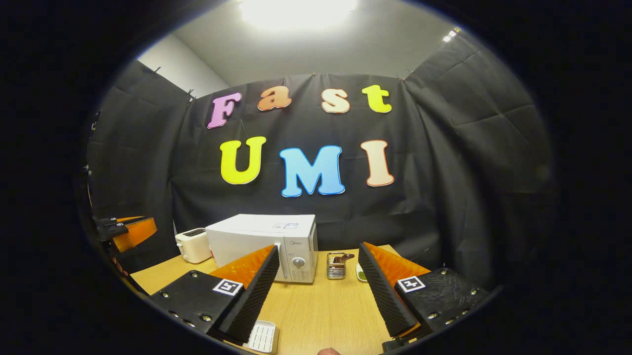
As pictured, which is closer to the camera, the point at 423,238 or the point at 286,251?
the point at 286,251

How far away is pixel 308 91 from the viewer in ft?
3.00

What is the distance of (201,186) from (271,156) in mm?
553

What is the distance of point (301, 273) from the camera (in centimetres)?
45.3

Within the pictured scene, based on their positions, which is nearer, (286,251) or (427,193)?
(286,251)

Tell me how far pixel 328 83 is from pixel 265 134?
2.026 ft

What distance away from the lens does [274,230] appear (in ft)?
1.64

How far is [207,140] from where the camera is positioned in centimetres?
87.8

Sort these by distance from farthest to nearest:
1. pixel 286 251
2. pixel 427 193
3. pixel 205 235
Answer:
pixel 427 193, pixel 205 235, pixel 286 251

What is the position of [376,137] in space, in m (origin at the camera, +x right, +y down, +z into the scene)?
(0.355, -0.295, 0.870)

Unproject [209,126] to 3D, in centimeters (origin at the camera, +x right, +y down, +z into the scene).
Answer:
(-76.7, -43.7, 87.1)

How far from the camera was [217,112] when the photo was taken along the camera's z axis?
88.0 cm

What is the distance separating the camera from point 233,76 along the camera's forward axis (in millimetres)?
1766

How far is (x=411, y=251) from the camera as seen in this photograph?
72.7cm

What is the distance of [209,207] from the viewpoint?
2.763ft

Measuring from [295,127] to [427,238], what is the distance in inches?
43.45

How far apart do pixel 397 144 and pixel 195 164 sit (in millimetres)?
1347

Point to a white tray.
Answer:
[261, 337]
